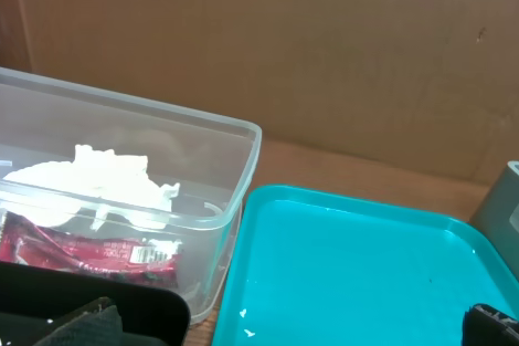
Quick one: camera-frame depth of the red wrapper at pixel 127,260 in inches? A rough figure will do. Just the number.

10

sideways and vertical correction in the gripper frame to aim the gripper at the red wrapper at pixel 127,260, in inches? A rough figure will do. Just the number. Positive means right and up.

-4, -3

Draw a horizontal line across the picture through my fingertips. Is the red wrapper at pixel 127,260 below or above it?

above

